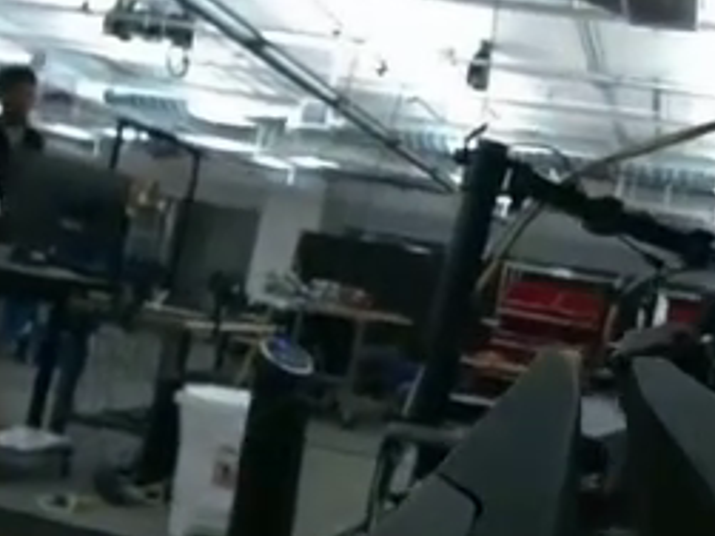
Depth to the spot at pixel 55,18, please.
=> 19.3 ft
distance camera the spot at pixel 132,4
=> 19.2 ft
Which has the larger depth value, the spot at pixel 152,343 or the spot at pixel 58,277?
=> The spot at pixel 152,343
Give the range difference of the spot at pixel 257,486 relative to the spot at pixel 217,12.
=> -10.9 ft
